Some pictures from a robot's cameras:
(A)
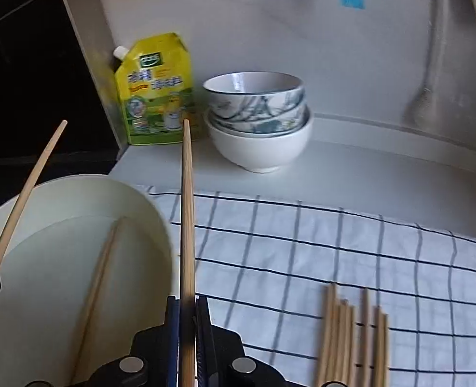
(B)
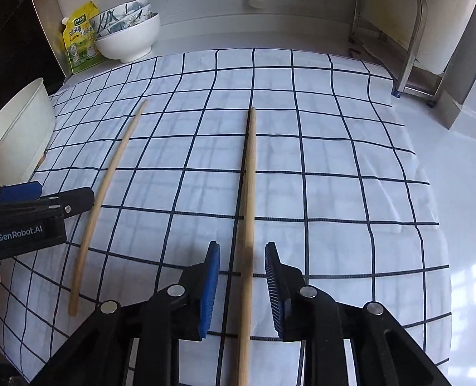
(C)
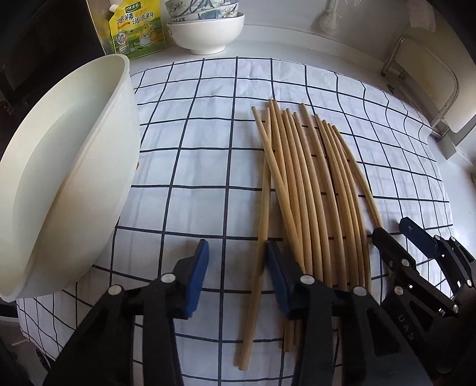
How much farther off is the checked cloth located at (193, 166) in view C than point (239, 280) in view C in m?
Close to 0.034 m.
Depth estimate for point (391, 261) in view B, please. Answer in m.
0.118 m, roughly.
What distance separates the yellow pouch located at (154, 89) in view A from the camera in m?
It's 0.430 m away.
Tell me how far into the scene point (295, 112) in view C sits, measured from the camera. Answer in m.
0.174 m from the camera.
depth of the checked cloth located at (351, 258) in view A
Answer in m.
I'd say 0.288 m.
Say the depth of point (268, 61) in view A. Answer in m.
Around 0.394 m.
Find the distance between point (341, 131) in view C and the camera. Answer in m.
About 0.174 m.
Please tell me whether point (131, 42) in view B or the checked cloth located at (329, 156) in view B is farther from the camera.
Point (131, 42) in view B is farther.
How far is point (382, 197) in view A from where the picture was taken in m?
It's 0.359 m away.
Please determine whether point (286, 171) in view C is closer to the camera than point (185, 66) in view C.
yes
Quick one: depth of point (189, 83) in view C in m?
I'd say 0.195 m.
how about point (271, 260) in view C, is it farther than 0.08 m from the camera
yes
